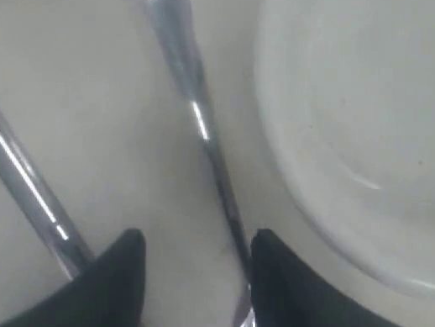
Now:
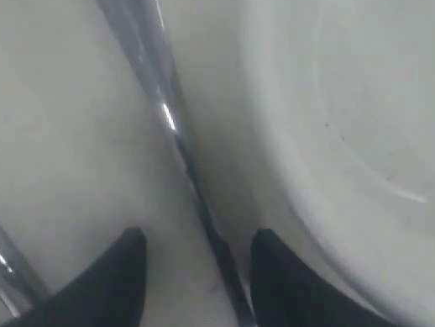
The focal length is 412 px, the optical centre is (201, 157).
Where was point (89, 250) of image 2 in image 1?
[128, 220]
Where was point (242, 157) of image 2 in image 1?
[256, 147]
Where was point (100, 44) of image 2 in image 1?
[143, 51]
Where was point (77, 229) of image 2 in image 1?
[119, 203]
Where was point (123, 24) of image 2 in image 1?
[162, 36]
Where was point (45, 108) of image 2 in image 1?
[96, 103]
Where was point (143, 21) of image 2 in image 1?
[178, 34]
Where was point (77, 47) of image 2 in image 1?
[124, 54]
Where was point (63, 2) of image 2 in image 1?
[114, 17]
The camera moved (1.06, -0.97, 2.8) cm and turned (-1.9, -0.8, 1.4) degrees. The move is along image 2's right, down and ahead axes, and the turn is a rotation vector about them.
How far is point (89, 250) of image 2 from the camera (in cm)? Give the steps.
Match in image 1: (128, 220)
Lens distortion: small
With the camera's turn undone = (128, 220) rotated by (1.9, 0.8, -1.4) degrees = (136, 208)
Shift in x = 136 − 89 = 47 px
Pixels from centre = 136 − 201 = -65 px
Depth = (focal length × move right − pixels from centre × move ahead) ÷ shift = (412 × 1.06 − (-65) × 2.8) ÷ 47 = (436.72 − (-182)) ÷ 47 = 618.72 ÷ 47 = 13.2 cm
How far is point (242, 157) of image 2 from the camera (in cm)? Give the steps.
Match in image 1: (256, 147)
Lens distortion: small
With the camera's turn undone = (256, 147) rotated by (1.9, 0.8, -1.4) degrees = (262, 132)
Shift in y = 132 − 157 = -25 px
Pixels from centre = 132 − 157 = -25 px
Depth = (focal length × move down − pixels from centre × move ahead) ÷ shift = (412 × (-0.97) − (-25) × 2.8) ÷ (-25) = (-399.64 − (-70)) ÷ (-25) = -329.64 ÷ (-25) = 13.2 cm
